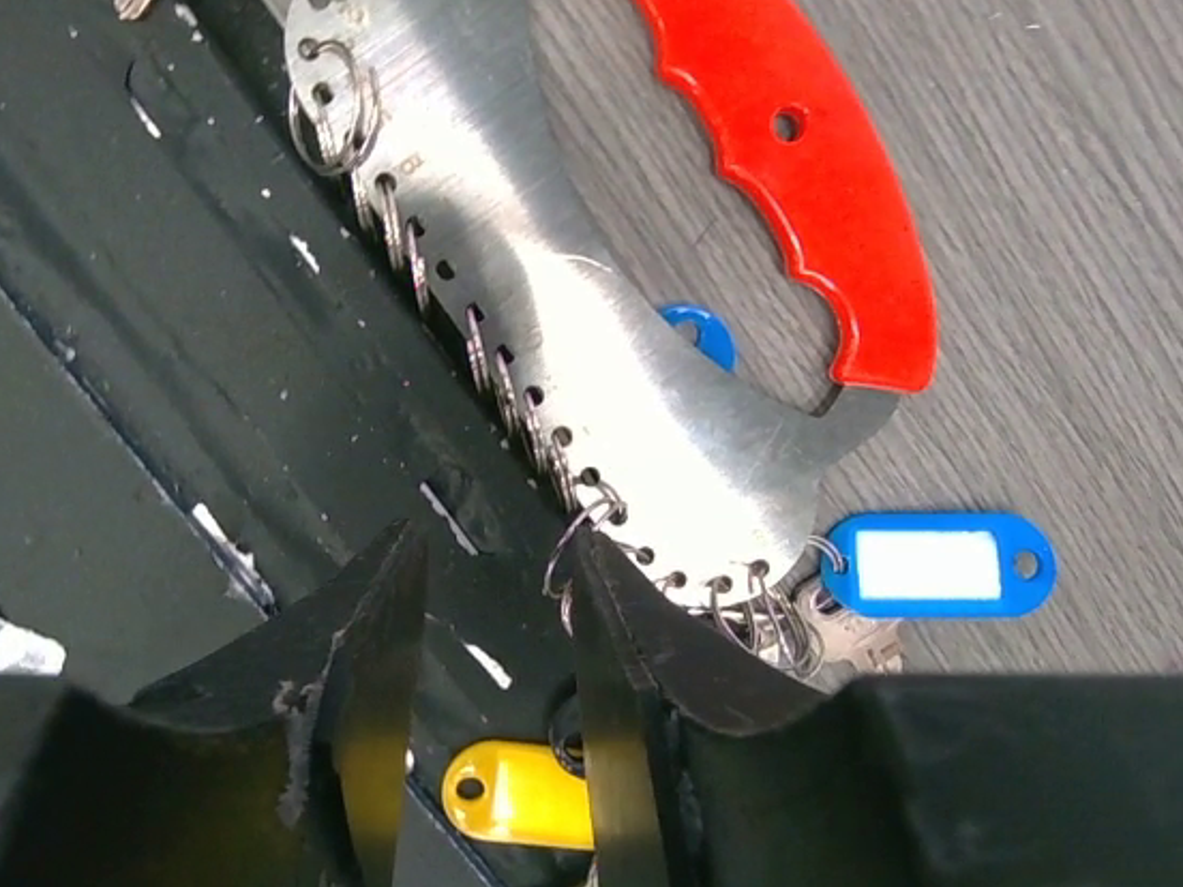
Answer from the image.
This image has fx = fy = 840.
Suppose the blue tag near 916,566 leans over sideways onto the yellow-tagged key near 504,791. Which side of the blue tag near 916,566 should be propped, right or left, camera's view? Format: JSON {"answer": "left"}
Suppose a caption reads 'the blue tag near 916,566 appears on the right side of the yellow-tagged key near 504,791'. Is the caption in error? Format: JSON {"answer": "no"}
